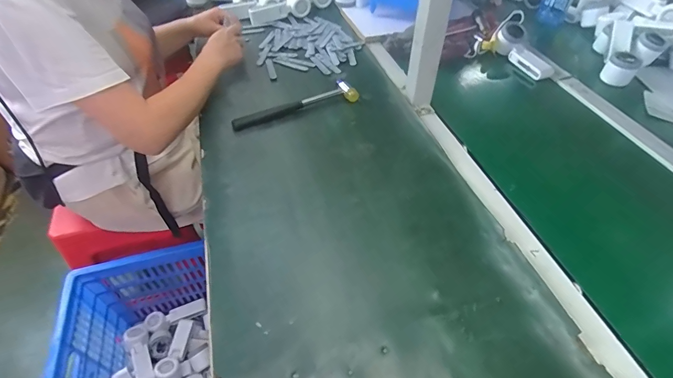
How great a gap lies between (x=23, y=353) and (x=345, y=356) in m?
1.27

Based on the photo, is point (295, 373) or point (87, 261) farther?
point (87, 261)

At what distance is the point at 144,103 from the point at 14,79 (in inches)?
6.93

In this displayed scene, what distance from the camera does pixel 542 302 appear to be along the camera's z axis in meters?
0.42

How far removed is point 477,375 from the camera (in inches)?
15.08

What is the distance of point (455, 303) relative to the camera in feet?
1.43

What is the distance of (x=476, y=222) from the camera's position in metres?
0.51

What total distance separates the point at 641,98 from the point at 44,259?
1874 mm

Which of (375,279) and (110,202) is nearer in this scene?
(375,279)

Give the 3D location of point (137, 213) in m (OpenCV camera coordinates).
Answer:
(-0.442, 0.054, 0.795)

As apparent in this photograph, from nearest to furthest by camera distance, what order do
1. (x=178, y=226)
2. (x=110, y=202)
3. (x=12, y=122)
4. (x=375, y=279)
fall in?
(x=375, y=279) → (x=12, y=122) → (x=110, y=202) → (x=178, y=226)

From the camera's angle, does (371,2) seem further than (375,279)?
Yes

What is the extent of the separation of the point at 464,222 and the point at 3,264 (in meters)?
1.62

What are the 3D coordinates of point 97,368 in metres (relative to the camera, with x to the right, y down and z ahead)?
(-0.561, 0.423, 0.840)

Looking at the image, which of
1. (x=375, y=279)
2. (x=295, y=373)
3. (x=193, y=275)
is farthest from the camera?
(x=193, y=275)

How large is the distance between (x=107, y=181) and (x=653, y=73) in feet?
3.95

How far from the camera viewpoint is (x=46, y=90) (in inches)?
21.29

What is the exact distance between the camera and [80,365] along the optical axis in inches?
30.79

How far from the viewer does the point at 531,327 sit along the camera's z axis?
1.332 ft

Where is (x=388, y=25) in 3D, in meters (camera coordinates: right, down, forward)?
(0.139, -0.441, 0.964)

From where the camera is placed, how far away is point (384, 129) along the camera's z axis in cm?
66.7

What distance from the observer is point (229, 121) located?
66.5 cm

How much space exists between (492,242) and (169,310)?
3.061 feet
